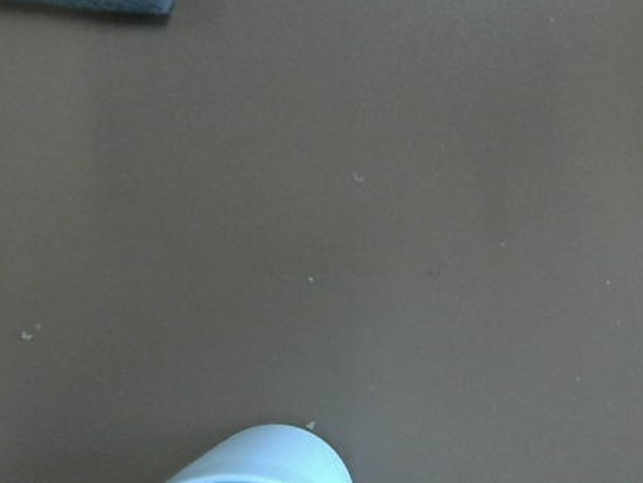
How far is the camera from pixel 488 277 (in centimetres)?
26.0

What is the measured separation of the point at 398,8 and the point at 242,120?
0.070m

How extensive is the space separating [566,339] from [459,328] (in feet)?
0.127

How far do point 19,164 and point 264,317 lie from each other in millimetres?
104

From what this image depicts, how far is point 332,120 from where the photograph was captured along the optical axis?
263mm

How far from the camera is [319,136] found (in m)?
0.264

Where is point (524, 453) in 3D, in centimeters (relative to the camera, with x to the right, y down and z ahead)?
(7.3, 7.6, 26.0)

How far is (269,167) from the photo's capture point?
0.266m

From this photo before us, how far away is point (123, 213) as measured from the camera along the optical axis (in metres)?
0.270

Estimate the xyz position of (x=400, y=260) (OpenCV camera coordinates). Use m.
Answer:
(0.028, 0.007, 0.263)

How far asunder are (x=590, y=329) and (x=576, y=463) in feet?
0.157

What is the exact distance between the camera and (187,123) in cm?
26.8

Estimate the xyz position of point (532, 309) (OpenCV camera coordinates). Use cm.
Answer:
(7.6, 2.5, 25.9)

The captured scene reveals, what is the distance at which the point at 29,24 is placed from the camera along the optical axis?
0.893ft

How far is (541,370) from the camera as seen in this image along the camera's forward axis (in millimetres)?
259

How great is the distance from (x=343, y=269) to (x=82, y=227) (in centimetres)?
9.5

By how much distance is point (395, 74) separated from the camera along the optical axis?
261 millimetres

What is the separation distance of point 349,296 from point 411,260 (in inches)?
1.01
